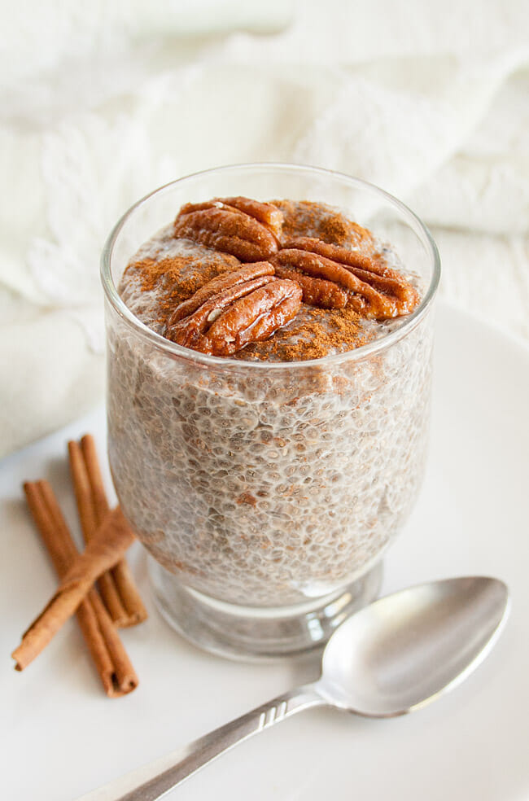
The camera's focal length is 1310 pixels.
Can you tell if the glass rim at (x=259, y=364) is more than 100 millimeters away from the camera? Yes or no?
Yes.
I need to know if the glass cup at (x=268, y=440) is closer than 600 millimeters to the camera. Yes or no?
Yes.
Determine the additional camera distance of the spoon bowl at (x=412, y=645) over the chia pudding at (x=268, y=400). [mm]
51
If you stretched a string from the glass cup at (x=268, y=440) straight to pixel (x=19, y=415), how long would it be? [mm]
128
Would you say the cinnamon stick at (x=90, y=605) sits under 200 millimeters away from the camera? Yes or no?
No.
Calculate the distance from the glass rim at (x=259, y=364) to the cinnamon stick at (x=90, y=605). [mm]
102
Which one is farther, camera-wise: pixel (x=411, y=330) or pixel (x=521, y=533)?
pixel (x=521, y=533)
